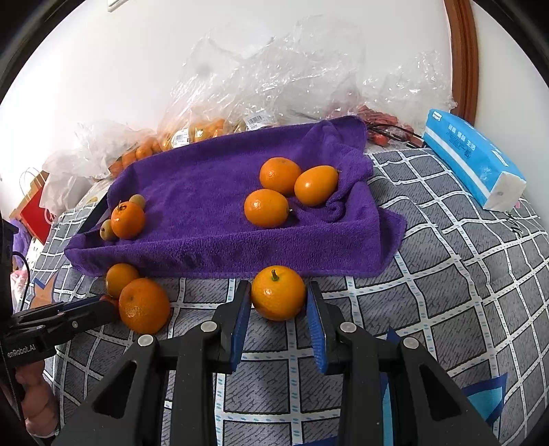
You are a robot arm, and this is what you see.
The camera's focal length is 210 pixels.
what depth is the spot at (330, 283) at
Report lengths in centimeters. 13.8 centimeters
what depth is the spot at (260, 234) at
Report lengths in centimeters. 13.0 centimeters
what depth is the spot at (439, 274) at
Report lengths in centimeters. 11.5 centimeters
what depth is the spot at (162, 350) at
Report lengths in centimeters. 6.5 centimeters
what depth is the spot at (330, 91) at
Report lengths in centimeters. 25.2 centimeters
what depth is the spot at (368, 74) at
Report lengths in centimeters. 31.7 centimeters
